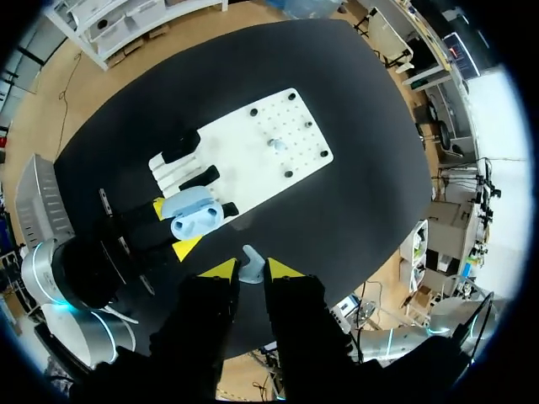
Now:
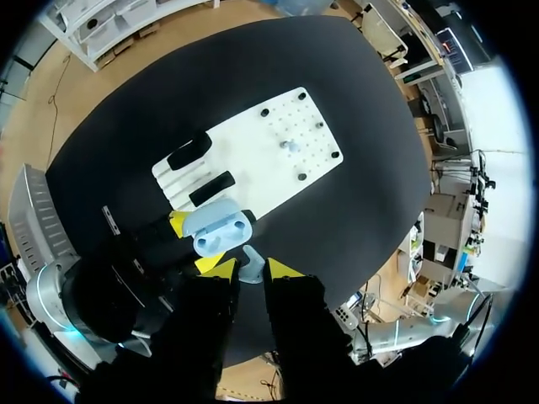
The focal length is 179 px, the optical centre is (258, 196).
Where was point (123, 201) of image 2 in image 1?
[121, 191]
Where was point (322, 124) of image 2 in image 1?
[311, 123]
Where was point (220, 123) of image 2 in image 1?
[211, 122]
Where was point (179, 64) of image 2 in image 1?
[178, 67]
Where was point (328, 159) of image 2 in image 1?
[317, 158]
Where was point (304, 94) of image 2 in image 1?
[294, 95]
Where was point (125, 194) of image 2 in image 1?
[124, 185]
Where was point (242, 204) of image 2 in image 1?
[229, 198]
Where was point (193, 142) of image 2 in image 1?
[184, 139]
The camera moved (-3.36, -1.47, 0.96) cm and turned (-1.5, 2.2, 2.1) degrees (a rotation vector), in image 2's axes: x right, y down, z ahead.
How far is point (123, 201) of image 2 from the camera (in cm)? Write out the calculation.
In image 1: (121, 191)
Lens distortion: too large to triangulate
Depth ~ 23.3 cm
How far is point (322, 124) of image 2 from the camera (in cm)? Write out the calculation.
In image 1: (311, 123)
Lens distortion: too large to triangulate
Depth ~ 27.8 cm
